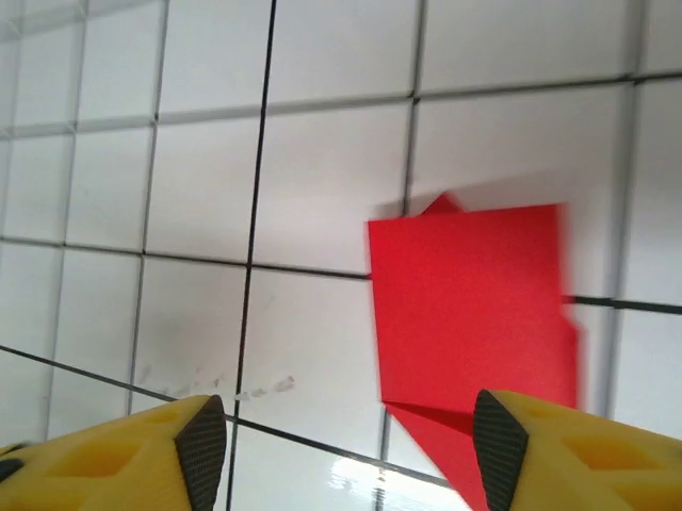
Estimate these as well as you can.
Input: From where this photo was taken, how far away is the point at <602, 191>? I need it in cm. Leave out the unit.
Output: 18.7
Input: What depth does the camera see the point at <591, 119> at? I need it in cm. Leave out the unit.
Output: 19.0
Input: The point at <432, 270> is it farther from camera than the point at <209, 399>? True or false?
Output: true
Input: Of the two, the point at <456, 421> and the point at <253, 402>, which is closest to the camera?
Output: point at <456, 421>
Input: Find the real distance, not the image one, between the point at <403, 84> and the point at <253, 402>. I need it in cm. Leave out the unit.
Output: 20.8
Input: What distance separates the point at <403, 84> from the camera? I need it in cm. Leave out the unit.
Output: 22.8
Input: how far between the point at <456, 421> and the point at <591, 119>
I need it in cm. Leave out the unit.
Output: 15.4
